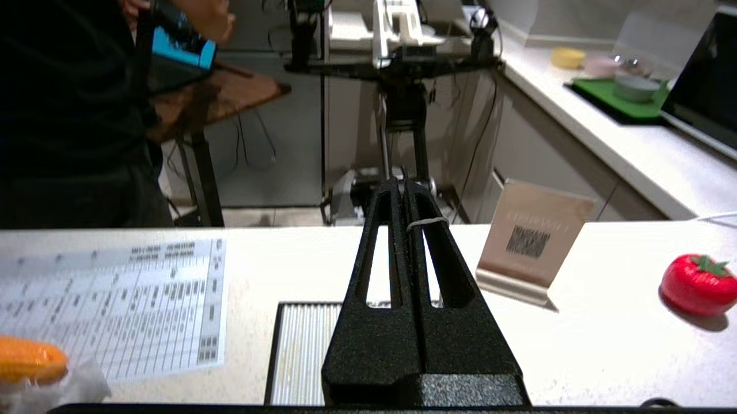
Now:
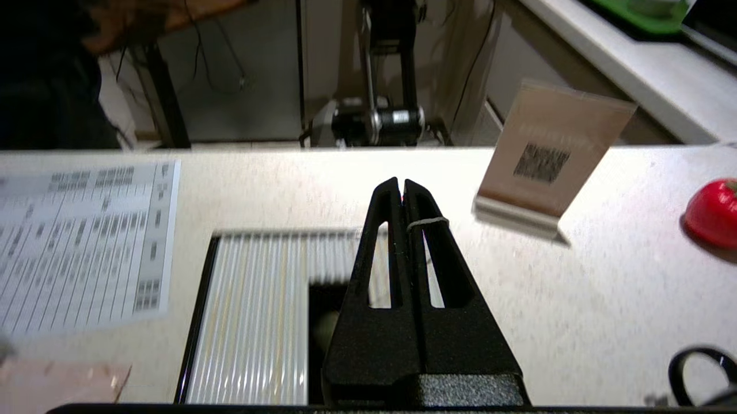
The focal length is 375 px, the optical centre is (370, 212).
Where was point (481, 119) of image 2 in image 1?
[489, 188]
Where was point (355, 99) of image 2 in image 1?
[372, 169]
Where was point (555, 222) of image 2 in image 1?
[544, 290]
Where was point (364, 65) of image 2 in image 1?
[380, 140]
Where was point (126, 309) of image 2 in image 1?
[191, 360]
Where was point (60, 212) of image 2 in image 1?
[139, 279]
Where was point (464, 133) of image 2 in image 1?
[474, 200]
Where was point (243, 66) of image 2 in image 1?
[272, 142]
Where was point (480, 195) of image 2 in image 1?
[480, 267]
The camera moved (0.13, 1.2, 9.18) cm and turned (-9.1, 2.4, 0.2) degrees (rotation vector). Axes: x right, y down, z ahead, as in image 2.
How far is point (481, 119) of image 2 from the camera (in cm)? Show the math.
In image 1: (489, 188)
Lens distortion: small
With the camera's turn undone = (489, 188) rotated by (9.1, -2.4, -0.2) degrees = (474, 127)
Disparity in y = 127 - 119 = 8 px, too small to triangulate
Depth by eye ≈ 146.4 cm
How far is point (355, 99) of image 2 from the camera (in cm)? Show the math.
In image 1: (372, 169)
Lens distortion: small
With the camera's turn undone = (372, 169) rotated by (9.1, -2.4, -0.2) degrees = (356, 107)
Disparity in y = 107 - 99 = 8 px, too small to triangulate
Depth by eye ≈ 167.7 cm
